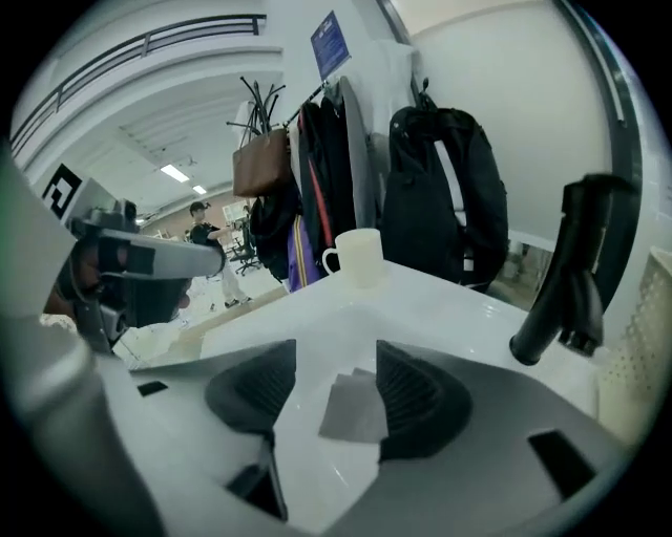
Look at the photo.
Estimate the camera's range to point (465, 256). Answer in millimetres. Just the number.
334
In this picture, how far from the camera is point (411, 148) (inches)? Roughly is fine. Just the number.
12
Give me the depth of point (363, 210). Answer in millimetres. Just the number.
498
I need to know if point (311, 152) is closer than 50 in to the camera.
yes
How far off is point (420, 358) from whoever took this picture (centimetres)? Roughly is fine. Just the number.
6
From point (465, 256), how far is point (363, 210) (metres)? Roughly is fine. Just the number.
0.33
